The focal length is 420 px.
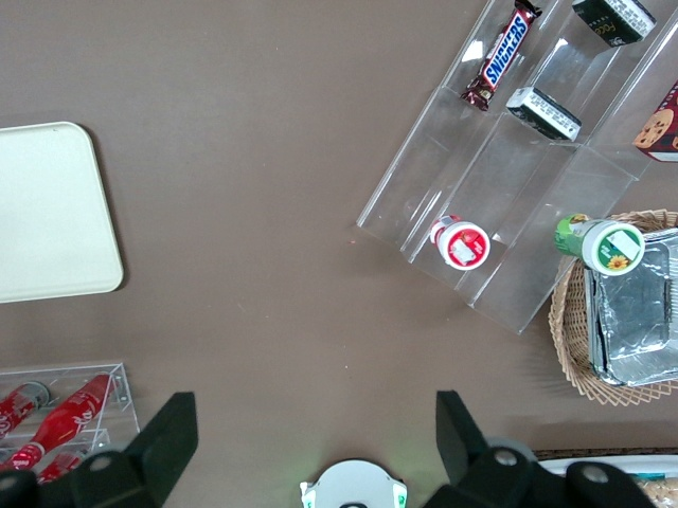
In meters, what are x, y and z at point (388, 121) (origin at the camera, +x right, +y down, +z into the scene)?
(0.061, -0.183, 0.590)

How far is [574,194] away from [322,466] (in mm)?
589

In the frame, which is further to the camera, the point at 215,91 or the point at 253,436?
the point at 253,436

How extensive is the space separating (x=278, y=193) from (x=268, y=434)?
0.412m

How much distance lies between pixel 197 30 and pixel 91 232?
32.6 cm

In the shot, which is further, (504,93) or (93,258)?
(93,258)

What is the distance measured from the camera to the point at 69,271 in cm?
63.9

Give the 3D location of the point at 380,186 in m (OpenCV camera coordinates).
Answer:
(0.052, -0.094, 0.610)

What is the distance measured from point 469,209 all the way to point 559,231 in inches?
5.85

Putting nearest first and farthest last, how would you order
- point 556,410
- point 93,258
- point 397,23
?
point 397,23
point 93,258
point 556,410

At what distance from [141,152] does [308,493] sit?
0.612 metres

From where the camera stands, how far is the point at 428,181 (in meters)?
0.610

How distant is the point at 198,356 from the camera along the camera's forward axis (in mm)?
680

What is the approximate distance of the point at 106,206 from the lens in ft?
2.018

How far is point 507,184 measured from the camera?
1.993 feet

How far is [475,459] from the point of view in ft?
0.335

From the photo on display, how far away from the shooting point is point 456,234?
416 millimetres

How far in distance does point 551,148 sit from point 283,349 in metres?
0.500

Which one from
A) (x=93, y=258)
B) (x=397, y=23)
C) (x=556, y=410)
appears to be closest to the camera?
(x=397, y=23)

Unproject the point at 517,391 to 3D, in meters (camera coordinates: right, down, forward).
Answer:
(0.285, 0.231, 0.698)

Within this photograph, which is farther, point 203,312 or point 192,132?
point 203,312

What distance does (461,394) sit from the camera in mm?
696

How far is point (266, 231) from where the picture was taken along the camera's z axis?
628mm
